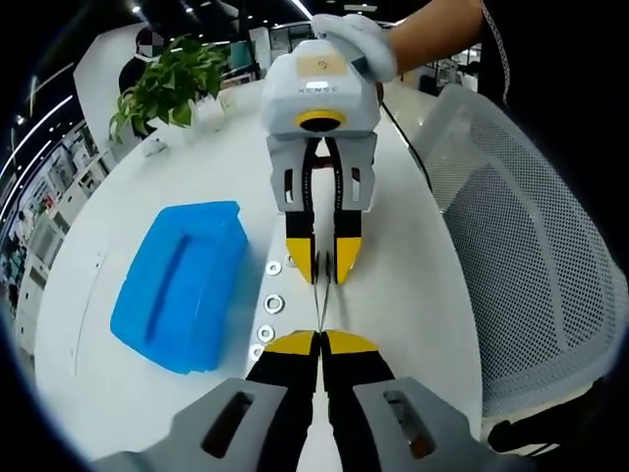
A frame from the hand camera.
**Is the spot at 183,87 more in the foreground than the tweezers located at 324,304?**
No.

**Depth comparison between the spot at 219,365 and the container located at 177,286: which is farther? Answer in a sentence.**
The container located at 177,286 is the farther one.

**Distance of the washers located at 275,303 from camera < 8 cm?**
No.

